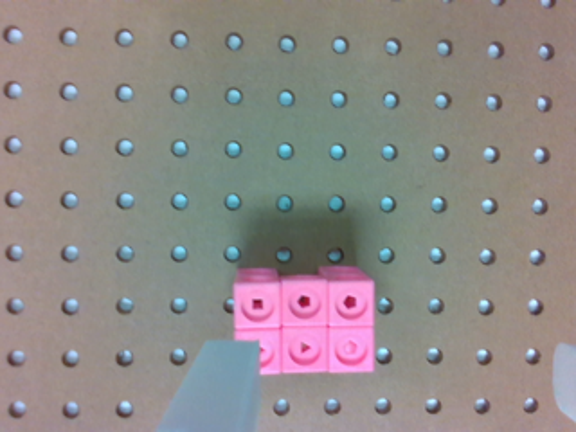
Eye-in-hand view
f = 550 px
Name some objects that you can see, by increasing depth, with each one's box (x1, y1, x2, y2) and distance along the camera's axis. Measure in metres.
- pink plastic block: [234, 268, 281, 329]; 0.230 m
- pink plastic block: [234, 329, 281, 374]; 0.231 m
- pink plastic block: [319, 266, 374, 328]; 0.232 m
- pink plastic block: [281, 328, 328, 373]; 0.234 m
- pink plastic block: [328, 328, 374, 373]; 0.237 m
- pink plastic block: [281, 275, 328, 328]; 0.239 m

